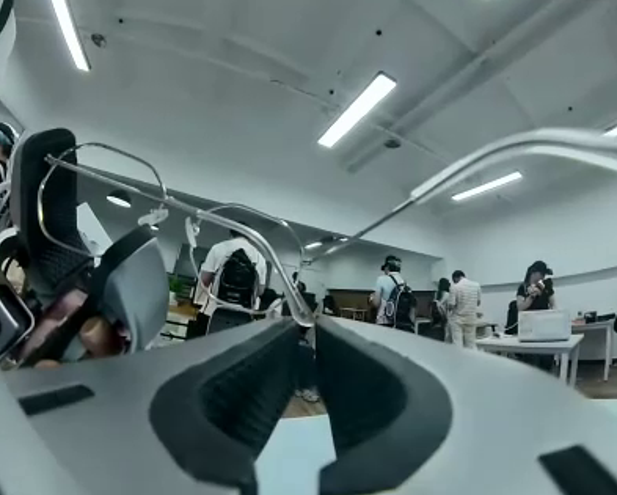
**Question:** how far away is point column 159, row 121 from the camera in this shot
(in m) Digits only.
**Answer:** 3.02

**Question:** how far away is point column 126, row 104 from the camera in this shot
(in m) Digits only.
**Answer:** 2.81

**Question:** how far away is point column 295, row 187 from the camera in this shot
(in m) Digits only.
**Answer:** 3.83

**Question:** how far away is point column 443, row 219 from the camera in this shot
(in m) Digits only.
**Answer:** 5.14

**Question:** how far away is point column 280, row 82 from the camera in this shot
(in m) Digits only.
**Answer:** 2.09

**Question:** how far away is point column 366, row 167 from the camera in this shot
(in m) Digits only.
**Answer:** 4.18

